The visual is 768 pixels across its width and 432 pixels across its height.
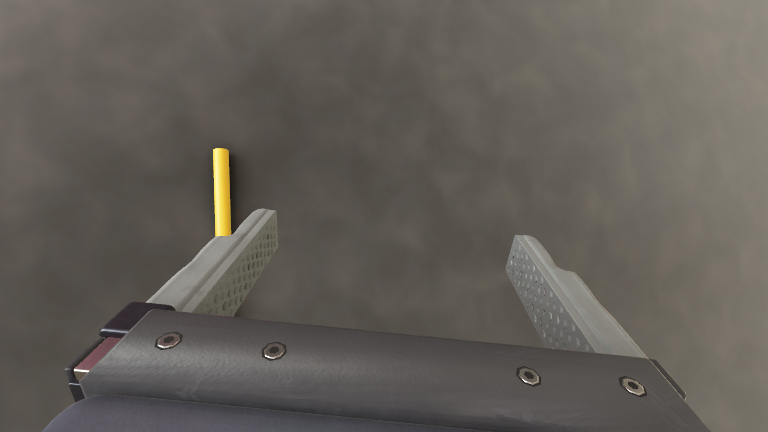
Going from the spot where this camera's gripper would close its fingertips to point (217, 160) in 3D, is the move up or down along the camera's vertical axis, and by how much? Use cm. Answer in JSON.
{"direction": "up", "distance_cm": 5.7}

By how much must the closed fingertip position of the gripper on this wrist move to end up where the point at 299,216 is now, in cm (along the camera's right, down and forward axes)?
(-7.8, -1.1, 13.6)

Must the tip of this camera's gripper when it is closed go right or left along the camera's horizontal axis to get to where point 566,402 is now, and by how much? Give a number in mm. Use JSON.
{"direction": "right", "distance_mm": 29}

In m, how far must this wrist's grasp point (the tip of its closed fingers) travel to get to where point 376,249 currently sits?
0.151

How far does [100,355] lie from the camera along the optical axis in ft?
0.245

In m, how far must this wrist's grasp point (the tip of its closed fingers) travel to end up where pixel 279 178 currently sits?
0.171

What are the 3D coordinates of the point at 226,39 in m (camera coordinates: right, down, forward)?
(-0.138, -0.154, 0.300)

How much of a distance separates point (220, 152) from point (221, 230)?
6.3 cm

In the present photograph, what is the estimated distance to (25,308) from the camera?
0.246m

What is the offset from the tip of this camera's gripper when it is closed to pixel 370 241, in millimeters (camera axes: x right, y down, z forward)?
(-17, 11, 149)

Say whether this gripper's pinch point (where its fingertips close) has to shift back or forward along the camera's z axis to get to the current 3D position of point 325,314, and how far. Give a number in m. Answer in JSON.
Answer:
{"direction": "forward", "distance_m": 0.133}

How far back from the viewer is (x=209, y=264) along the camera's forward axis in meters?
0.113

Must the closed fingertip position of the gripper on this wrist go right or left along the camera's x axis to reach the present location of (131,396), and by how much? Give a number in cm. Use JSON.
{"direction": "left", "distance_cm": 4.7}

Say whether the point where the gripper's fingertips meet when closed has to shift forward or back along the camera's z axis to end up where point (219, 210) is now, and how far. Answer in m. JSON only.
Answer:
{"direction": "forward", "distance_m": 0.110}

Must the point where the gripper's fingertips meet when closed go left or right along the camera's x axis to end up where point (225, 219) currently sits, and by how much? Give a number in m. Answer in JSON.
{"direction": "left", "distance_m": 0.131}

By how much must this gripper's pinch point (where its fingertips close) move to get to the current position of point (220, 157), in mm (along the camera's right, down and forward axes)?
(-137, -59, 114)

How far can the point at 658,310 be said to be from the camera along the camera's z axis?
1.257ft

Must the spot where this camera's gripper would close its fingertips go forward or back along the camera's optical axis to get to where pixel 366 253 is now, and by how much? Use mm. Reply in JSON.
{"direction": "forward", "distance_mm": 147}
